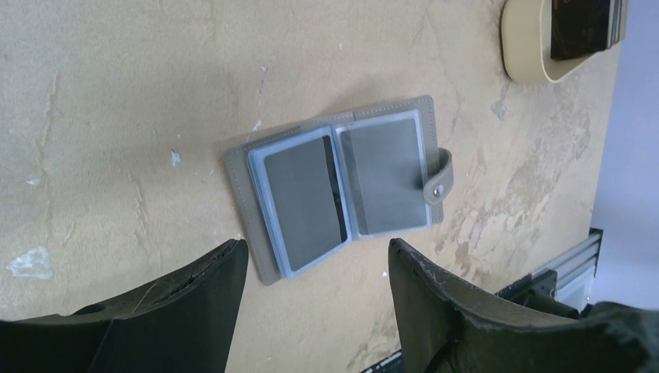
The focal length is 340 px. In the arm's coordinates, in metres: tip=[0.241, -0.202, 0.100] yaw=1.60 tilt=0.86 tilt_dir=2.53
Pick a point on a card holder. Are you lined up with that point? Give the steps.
Card holder: at (342, 180)
Where the gripper would land if it went straight down: (247, 208)
Error right in the picture ≈ 0.071 m
Error up in the picture ≈ 0.014 m
Picture right, in the arm's axes = (cos(yaw), sin(yaw)) = (cos(1.60), sin(1.60)) = (-0.029, 1.000)
Picture up, in the arm's axes = (-sin(yaw), cos(yaw)) = (-1.000, -0.029)
Move = error right × picture right + error up × picture up = 0.071 × (-0.029, 1.000) + 0.014 × (-1.000, -0.029) = (-0.016, 0.071) m
New position = tip + move = (0.241, -0.202) + (-0.016, 0.071) = (0.225, -0.131) m
Distance to move = √((-0.016)² + 0.071²) = 0.073 m
Lined up (within 0.02 m)? 0.073 ≥ 0.02, so no
